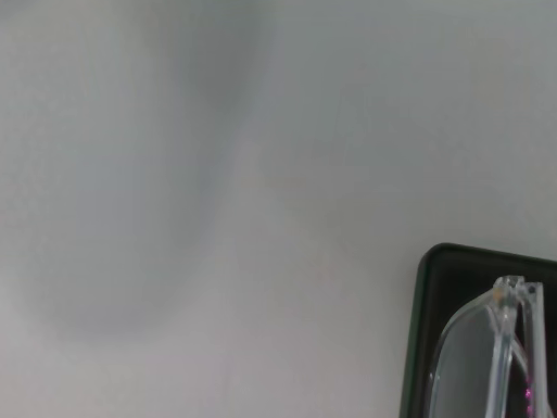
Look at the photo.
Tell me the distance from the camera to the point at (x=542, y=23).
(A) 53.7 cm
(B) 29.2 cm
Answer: B
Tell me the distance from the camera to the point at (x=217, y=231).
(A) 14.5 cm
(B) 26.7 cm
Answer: B
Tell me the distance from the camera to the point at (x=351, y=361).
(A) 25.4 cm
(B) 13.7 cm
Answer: A
